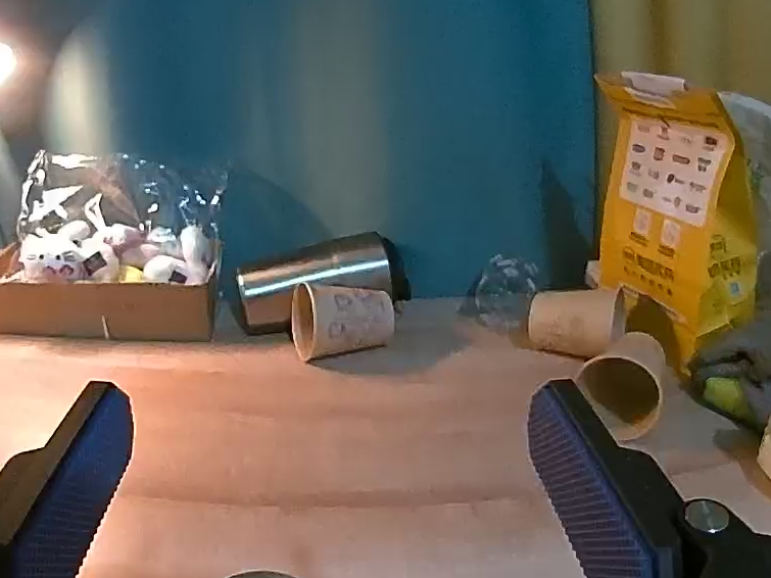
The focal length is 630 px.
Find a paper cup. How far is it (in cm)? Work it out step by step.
Pixel: (336, 321)
Endpoints: (292, 322), (394, 322)
Span in the image = 394 - 292 = 102 px
Physical span ~ 10.0 cm
Depth = focal length * physical span / span in the image = 630 * 10.0 / 102 = 61.8 cm
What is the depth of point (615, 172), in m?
0.59
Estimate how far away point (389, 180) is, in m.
0.70
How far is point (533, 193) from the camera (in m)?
0.69
